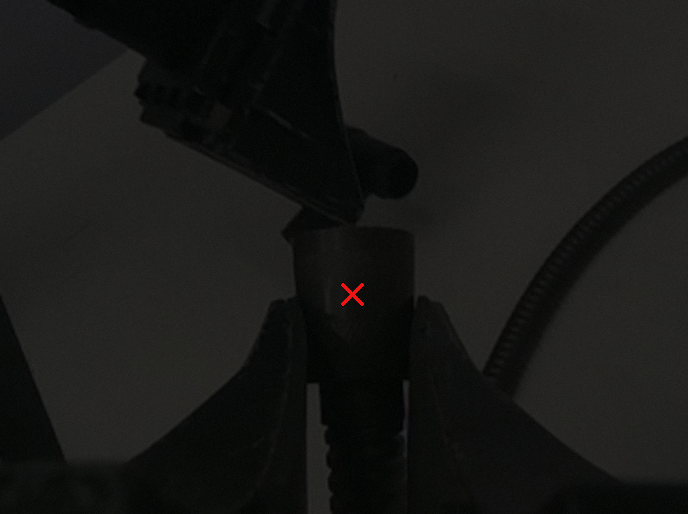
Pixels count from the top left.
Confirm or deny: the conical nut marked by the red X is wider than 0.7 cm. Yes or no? Yes
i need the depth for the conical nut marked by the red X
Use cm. 13.7
